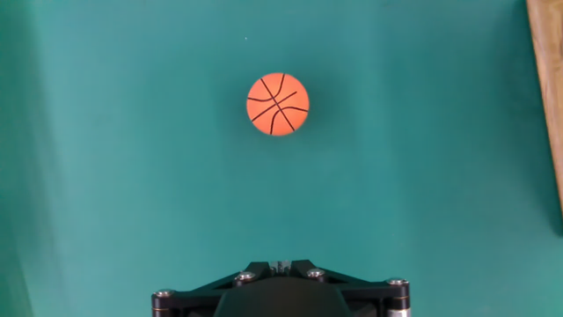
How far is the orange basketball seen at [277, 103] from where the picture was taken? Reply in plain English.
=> 36.5 cm.
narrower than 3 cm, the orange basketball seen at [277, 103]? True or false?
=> false
